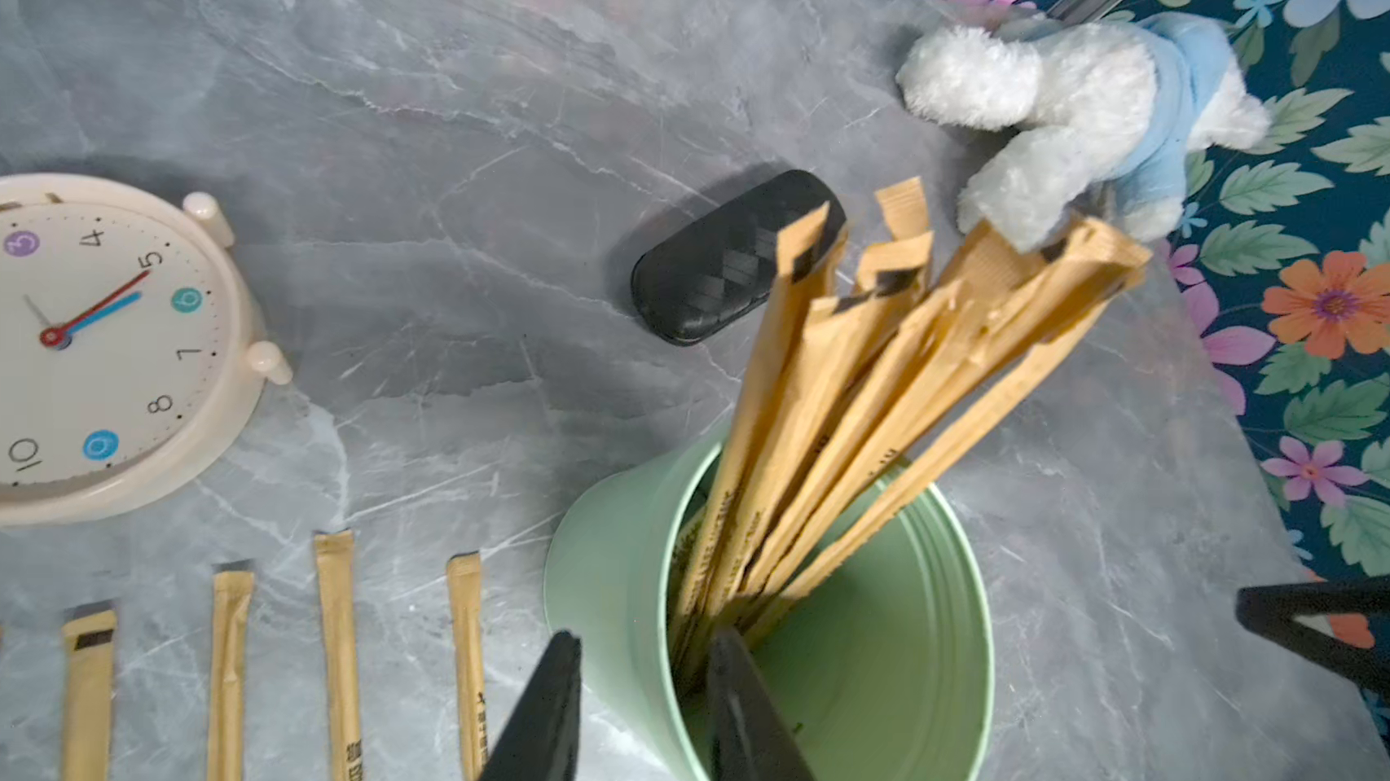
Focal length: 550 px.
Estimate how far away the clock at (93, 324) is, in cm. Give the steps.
True size: about 12.6 cm
Edge pixels: (93, 177), (93, 517)
Size in pixels = 517 - 177 = 340 px
Depth = focal length * true size / size in pixels = 550 * 12.6 / 340 = 20.4 cm
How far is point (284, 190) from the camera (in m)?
0.277
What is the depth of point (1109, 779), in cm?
33.9
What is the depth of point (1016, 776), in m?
0.319
